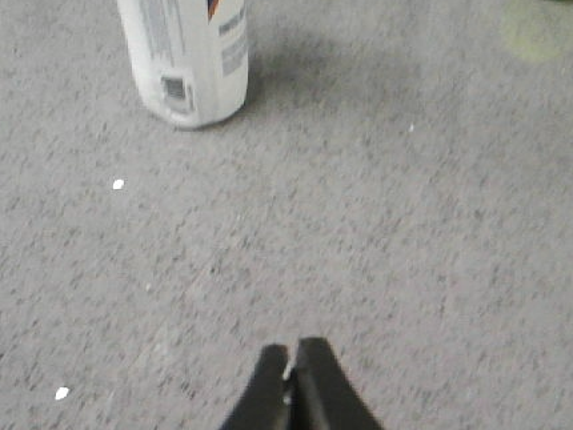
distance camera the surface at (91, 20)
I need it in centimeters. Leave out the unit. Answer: 51.8
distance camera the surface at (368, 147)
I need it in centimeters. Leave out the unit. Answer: 41.3
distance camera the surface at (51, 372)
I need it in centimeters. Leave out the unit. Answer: 31.1
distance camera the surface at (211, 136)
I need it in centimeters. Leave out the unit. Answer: 42.2
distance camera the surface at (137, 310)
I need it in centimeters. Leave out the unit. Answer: 33.3
